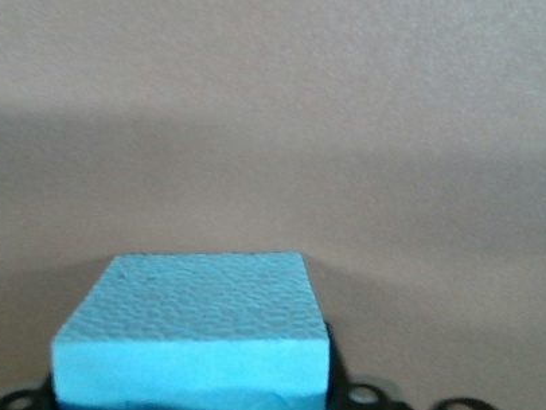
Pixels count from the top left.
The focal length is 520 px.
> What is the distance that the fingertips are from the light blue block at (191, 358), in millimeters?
I'd put it at 57 mm.
